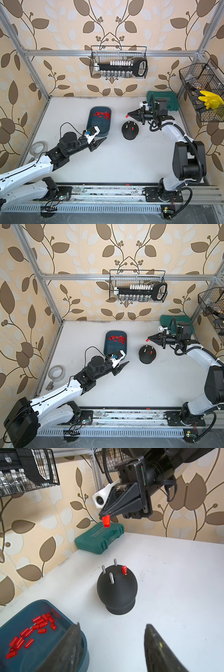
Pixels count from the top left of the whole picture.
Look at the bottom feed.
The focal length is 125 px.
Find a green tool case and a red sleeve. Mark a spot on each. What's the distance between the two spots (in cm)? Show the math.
Green tool case: pixel (98, 539), depth ≈ 63.8 cm
Red sleeve: pixel (124, 570), depth ≈ 32.2 cm
Gap across the image ≈ 15.9 cm
Depth gap = 63.8 − 32.2 = 31.6 cm
Straight-line distance = √(gap across the image² + depth gap²) = √(15.9² + 31.6²) = 35.4 cm
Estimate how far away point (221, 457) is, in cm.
44.4
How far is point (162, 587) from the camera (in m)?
0.41
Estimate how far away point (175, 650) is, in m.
0.28
